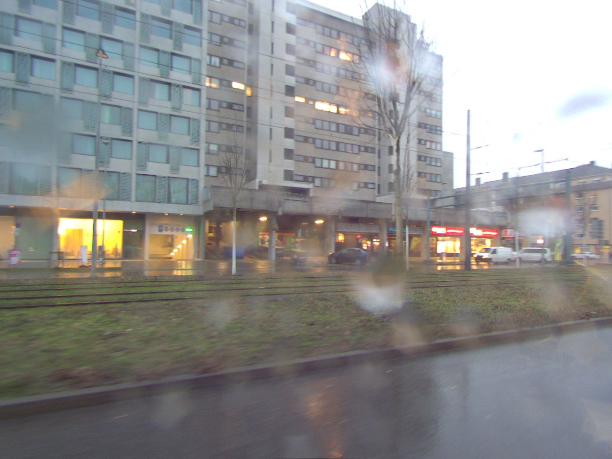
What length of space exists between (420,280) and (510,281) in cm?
322

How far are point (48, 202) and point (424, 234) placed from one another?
4111 centimetres

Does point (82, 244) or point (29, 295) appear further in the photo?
point (82, 244)

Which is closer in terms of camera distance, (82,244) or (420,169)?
(82,244)

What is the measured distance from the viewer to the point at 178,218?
3769 cm

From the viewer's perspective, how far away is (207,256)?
127 ft

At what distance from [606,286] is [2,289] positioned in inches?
715

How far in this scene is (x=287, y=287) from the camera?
10745mm

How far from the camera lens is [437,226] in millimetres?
50441

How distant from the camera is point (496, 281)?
13.0 m

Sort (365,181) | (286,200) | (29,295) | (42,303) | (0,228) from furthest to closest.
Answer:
(365,181) → (286,200) → (0,228) → (29,295) → (42,303)

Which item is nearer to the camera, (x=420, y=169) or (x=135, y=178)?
(x=135, y=178)

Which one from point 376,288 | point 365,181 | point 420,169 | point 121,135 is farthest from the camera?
point 420,169

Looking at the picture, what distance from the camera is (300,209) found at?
130 feet

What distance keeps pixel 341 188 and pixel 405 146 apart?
5082cm

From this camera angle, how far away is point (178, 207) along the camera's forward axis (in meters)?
35.4

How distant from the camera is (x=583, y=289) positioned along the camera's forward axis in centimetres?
1167

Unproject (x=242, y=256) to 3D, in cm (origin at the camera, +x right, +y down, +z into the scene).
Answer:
(-645, 266, 3846)

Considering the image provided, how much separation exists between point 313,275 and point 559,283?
8956mm

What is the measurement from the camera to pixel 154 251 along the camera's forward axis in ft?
174

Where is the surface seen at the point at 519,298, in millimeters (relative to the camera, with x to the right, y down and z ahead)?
(5068, 1575, 8754)

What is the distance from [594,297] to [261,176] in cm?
4241

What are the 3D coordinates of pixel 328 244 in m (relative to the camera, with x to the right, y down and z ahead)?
(2.66, 1.74, 43.38)
